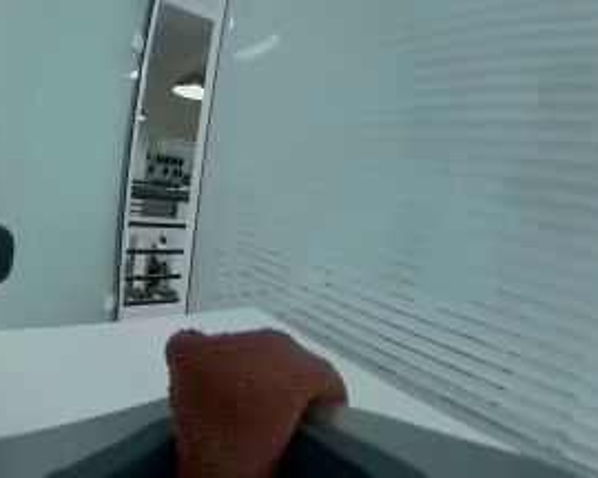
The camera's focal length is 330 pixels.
Checking: how far is pixel column 151, row 262 from my camera right now? Round it. 239 centimeters
Pixel column 397, row 255 and pixel column 16, row 193: which of them is farther from the lens? Pixel column 16, row 193
Pixel column 100, row 299 is further than pixel column 521, row 49 by how much? Round it. 122 centimeters
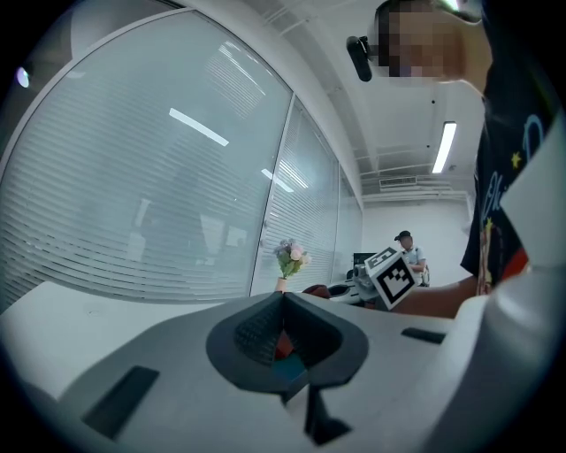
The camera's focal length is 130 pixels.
Checking: how far is pixel column 362, row 208 from my camera right now? Round it. 331 centimeters
Pixel column 365, row 126 and pixel column 177, row 264: which of them is farther from the lens? Pixel column 365, row 126
Pixel column 370, row 155 is further than pixel column 260, row 266 by how much? Round it. 187 centimeters
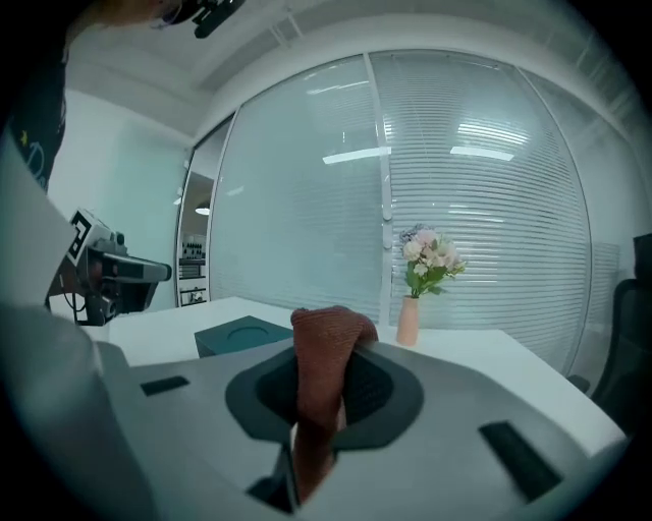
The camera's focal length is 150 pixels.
Checking: how far is the box located at column 235, row 334 from my camera right now? Round it. 27 centimeters
The cloth located at column 323, row 374 and the vase located at column 409, row 319: which of them is farther from the lens? The vase
Pixel column 452, row 329 is further than pixel column 197, row 340 by how much? Round it. 19 centimeters
